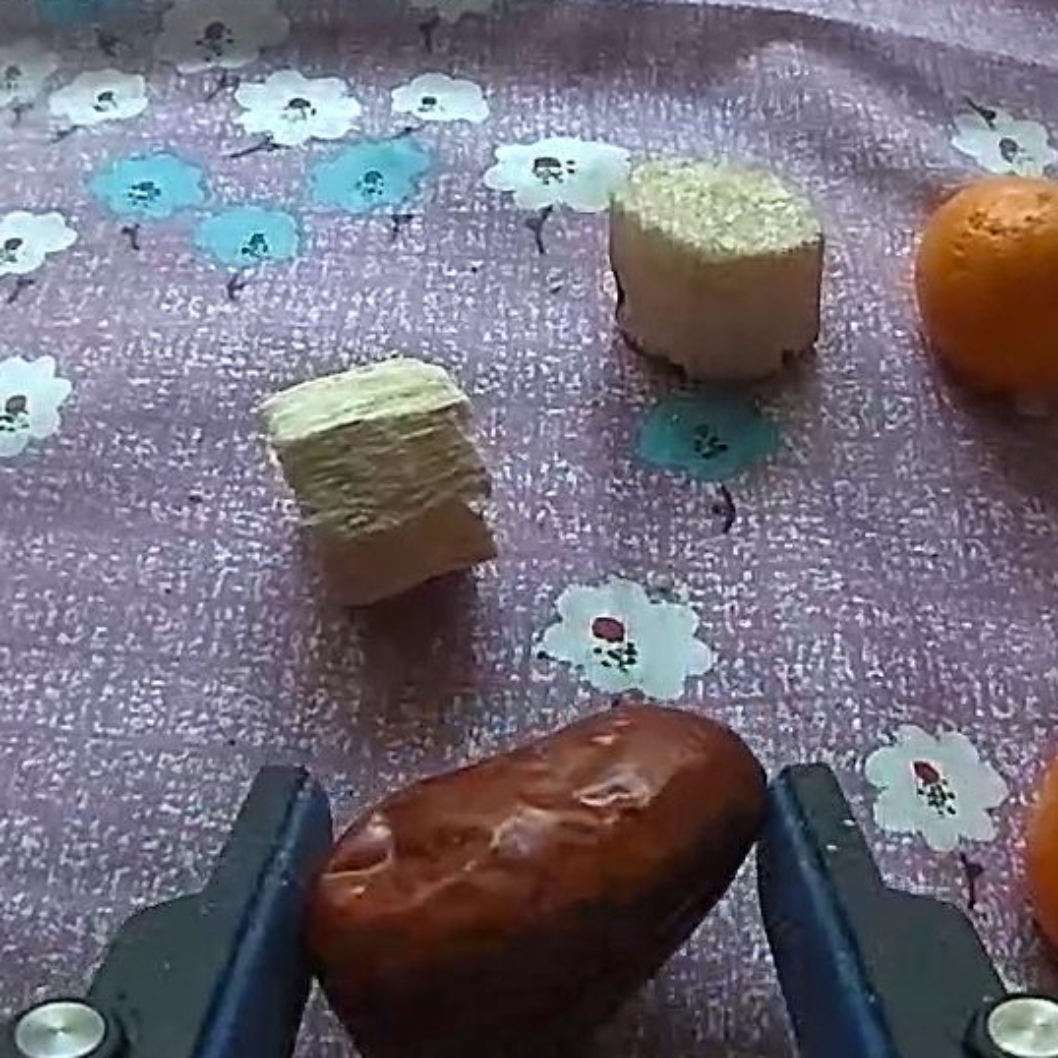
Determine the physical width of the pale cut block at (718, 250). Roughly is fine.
about 3 centimeters
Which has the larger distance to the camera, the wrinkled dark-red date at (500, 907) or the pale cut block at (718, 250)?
the pale cut block
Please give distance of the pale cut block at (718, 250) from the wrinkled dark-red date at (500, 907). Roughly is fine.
about 10 centimeters
